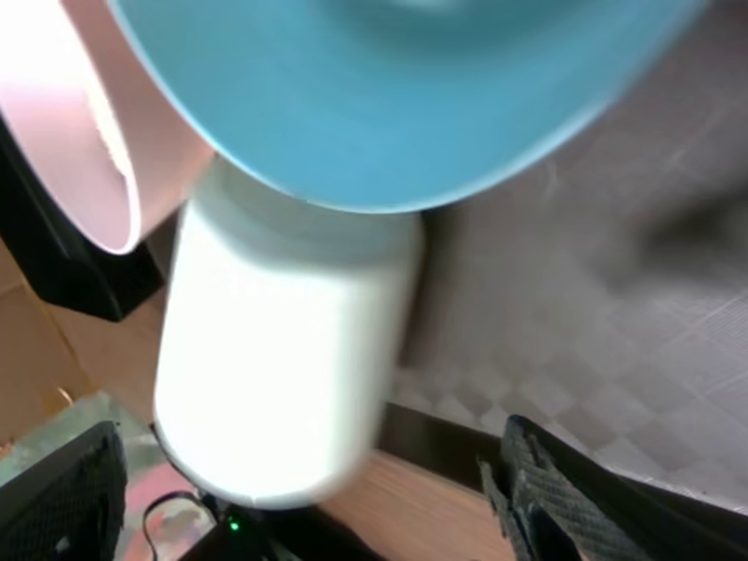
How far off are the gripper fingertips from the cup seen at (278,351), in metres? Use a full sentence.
The distance separating the cup seen at (278,351) from the fingertips is 0.039 metres.
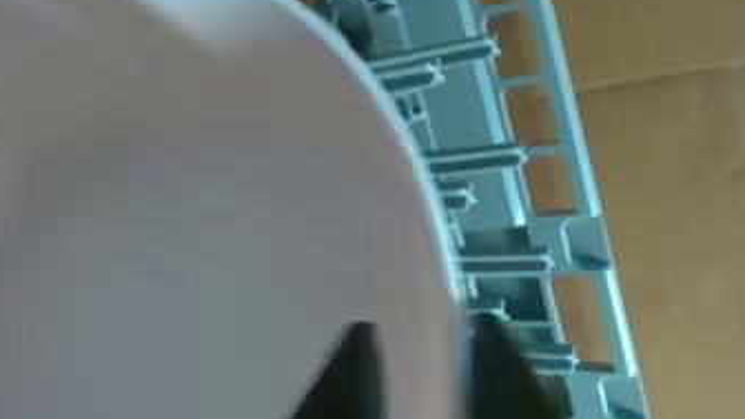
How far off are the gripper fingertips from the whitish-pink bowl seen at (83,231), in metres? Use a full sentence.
The distance separating the whitish-pink bowl seen at (83,231) from the fingertips is 0.072 metres.
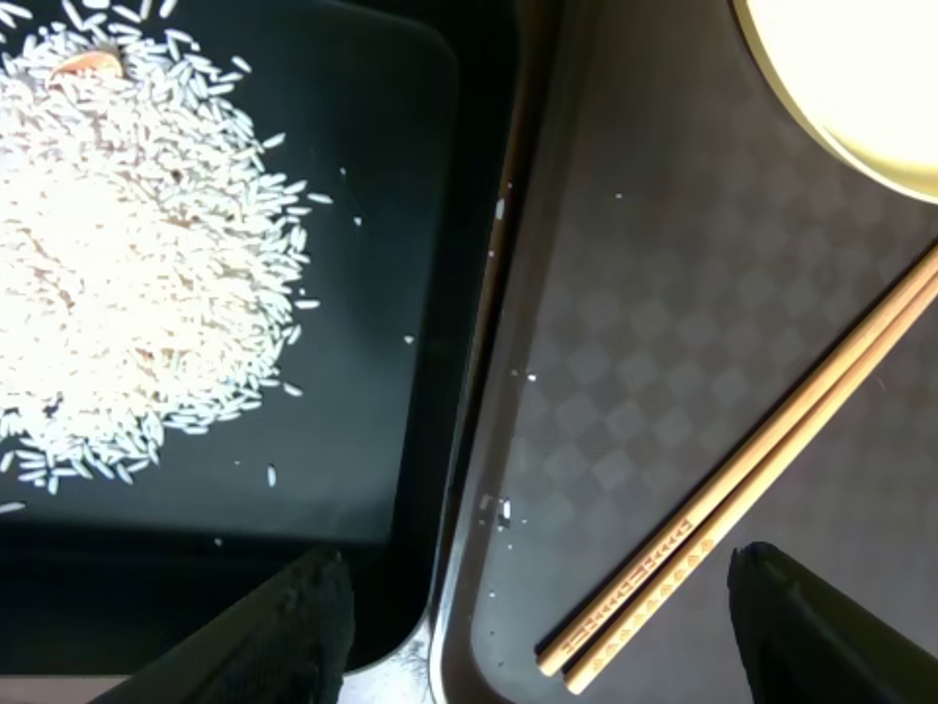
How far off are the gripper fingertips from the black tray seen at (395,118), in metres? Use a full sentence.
The distance separating the black tray seen at (395,118) from the fingertips is 0.138 metres.
